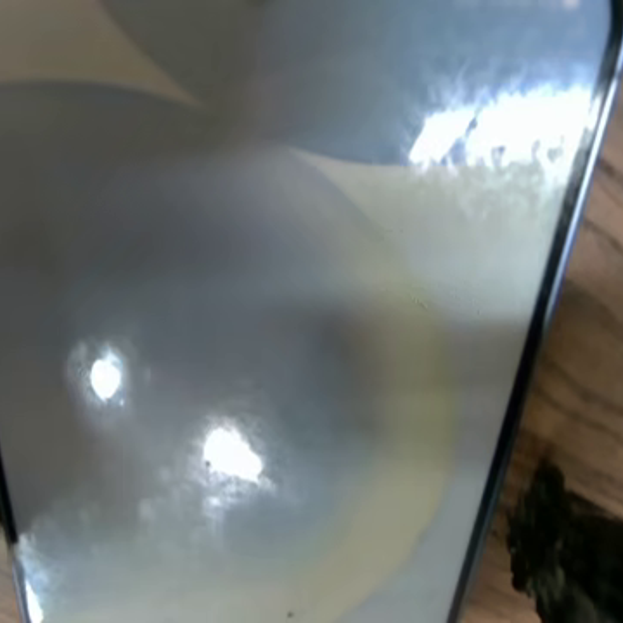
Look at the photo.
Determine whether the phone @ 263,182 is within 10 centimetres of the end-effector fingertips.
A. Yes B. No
A
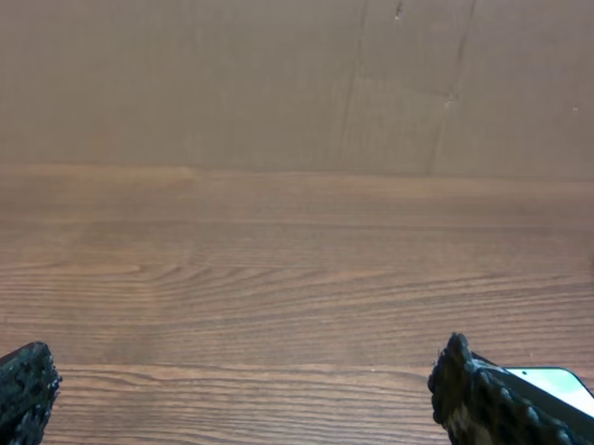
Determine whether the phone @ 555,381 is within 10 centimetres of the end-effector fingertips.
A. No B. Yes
A
